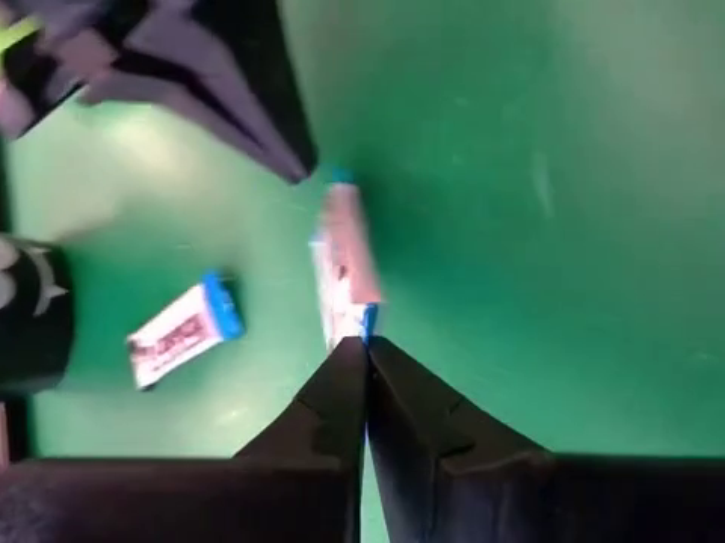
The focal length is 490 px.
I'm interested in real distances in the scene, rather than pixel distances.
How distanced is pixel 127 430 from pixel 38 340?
90 mm

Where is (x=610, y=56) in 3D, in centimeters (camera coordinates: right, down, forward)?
(6.4, -5.6, 13.2)

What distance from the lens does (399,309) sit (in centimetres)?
16.6

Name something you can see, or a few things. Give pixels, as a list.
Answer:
- narrow white-and-blue bar (346,258)

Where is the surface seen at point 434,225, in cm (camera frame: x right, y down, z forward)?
(2.3, -1.5, 16.0)

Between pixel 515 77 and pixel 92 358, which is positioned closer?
pixel 515 77

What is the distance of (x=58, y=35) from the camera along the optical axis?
5.40 inches

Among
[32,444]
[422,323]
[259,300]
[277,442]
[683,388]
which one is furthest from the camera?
[32,444]

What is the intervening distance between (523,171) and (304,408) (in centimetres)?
10.4

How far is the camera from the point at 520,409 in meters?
0.141

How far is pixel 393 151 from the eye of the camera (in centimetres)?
17.1

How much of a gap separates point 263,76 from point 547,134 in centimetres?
8.7

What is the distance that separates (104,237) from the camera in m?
0.295

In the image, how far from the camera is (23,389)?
0.307 meters

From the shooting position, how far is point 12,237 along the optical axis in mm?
311

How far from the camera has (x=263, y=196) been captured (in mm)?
210

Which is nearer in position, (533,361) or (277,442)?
(277,442)

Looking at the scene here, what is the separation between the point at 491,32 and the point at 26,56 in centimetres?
16.0
